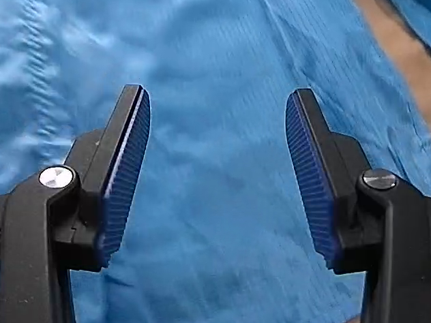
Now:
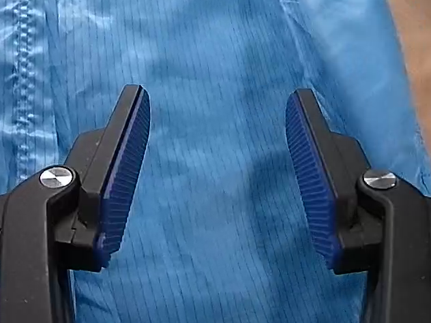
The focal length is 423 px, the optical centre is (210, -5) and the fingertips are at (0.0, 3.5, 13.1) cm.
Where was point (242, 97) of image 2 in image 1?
[236, 91]
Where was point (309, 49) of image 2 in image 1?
[297, 41]
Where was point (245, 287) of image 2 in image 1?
[257, 260]
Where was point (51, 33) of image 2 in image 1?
[60, 56]
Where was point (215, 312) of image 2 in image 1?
[231, 284]
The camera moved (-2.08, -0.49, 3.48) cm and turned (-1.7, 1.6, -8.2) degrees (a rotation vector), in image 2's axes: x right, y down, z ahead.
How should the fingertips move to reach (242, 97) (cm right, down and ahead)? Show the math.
In image 1: (236, 91)
Lens distortion: small
Without the rotation = (236, 91) rotated by (1.7, -1.6, 8.2) degrees = (211, 80)
Disparity in x = 211 − 242 = -31 px
Pixels from centre = 211 − 210 = 1 px
Depth = (focal length × move right − pixels from centre × move ahead) / disparity = (423 × (-2.08) − 1 × 3.48) / (-31) = (-879.84 − 3.48) / (-31) = -883.32 / (-31) = 28.5 cm
Right of the camera = (x − centre x) × depth / focal length = (242 − 210) × 28.5 / 423 = 2.2 cm
Down from the camera = (y − centre y) × depth / focal length = (97 − (-5)) × 28.5 / 423 = 6.9 cm
Offset = (right, down, depth) − fingertips = (2.2, 6.9, 28.5) − (0.0, 3.5, 13.1) = (2.2, 3.4, 15.4) cm
Is that point where the fingertips would close? no
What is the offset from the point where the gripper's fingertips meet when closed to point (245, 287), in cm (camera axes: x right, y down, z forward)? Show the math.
In image 1: (257, 260)
Lens distortion: too large to triangulate
Estimated depth ≈ 20.0 cm
Right of the camera ≈ 2.0 cm
Down from the camera ≈ 16.8 cm
Offset = (right, down, depth) − fingertips = (2.0, 16.8, 20.0) − (0.0, 3.5, 13.1) = (2.0, 13.3, 6.9) cm
Is that point where the fingertips would close? no
